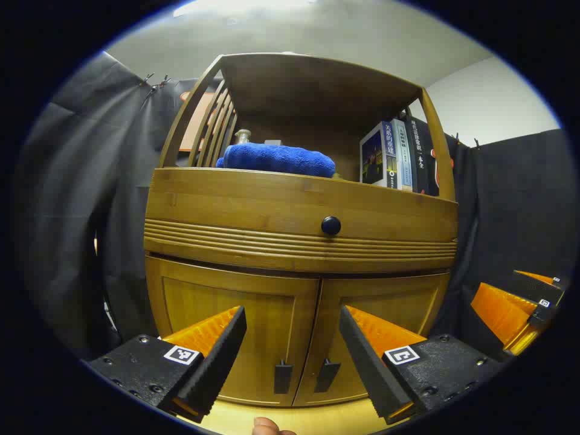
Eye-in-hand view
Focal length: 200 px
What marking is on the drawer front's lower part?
horizontal grooves
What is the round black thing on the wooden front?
It is a drawer knob.
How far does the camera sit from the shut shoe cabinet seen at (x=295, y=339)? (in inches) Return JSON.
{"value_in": 9.7}
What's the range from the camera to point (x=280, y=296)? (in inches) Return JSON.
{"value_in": 9.7}
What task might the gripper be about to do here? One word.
Opening
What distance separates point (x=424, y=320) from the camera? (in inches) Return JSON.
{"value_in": 10.2}
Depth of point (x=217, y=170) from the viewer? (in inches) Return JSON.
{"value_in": 9.6}
